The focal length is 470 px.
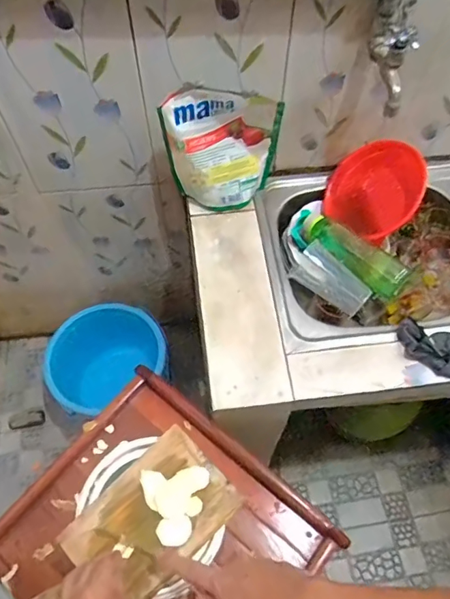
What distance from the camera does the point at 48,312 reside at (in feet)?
4.63

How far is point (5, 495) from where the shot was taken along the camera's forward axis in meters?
1.32

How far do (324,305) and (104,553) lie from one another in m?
0.54

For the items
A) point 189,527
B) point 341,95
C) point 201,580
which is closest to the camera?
point 201,580

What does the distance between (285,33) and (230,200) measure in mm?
297

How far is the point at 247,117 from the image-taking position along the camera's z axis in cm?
79.5

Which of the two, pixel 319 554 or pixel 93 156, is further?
pixel 93 156

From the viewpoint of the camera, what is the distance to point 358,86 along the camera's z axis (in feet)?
2.72

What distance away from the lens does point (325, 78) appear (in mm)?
818

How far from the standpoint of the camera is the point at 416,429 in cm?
142.3

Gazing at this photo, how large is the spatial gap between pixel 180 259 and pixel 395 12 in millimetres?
719

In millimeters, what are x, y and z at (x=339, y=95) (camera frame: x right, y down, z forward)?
(207, -367, 848)

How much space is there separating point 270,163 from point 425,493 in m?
1.05

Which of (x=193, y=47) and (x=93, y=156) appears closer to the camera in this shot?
(x=193, y=47)

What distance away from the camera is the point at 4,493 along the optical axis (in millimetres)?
1321

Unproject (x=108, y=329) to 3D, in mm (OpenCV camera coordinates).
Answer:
(-308, 79, 1250)

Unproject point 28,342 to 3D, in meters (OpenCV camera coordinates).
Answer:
(-0.606, 0.132, 1.459)

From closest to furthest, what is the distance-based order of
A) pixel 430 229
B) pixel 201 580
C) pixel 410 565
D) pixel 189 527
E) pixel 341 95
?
pixel 201 580, pixel 189 527, pixel 341 95, pixel 430 229, pixel 410 565

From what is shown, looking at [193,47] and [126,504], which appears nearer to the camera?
[126,504]

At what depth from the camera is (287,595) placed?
39.2cm

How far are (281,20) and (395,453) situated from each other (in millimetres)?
1189

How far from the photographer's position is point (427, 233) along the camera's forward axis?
38.05 inches

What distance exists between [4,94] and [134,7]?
26.4cm
